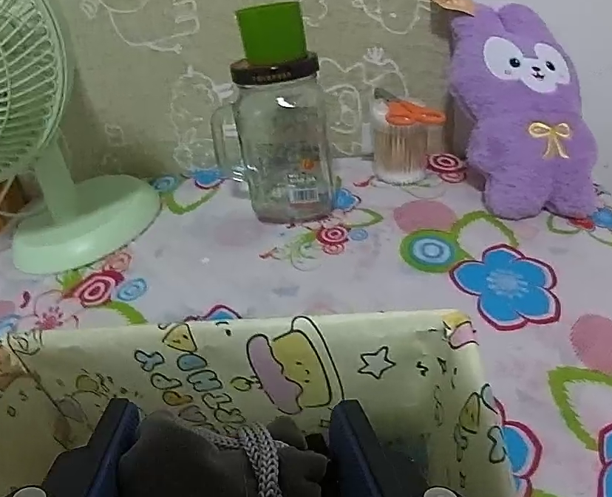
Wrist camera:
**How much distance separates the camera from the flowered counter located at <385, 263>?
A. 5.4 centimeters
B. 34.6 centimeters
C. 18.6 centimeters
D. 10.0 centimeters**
B

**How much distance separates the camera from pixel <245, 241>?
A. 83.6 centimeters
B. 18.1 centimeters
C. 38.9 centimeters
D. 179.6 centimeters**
C

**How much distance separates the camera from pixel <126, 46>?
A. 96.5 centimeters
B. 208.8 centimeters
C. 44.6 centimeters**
C

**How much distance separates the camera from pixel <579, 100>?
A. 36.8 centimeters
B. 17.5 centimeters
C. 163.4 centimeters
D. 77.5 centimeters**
A

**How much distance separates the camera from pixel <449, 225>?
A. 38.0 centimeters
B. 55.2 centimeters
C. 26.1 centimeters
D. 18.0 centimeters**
A

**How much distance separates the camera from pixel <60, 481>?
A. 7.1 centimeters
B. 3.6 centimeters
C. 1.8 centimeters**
A

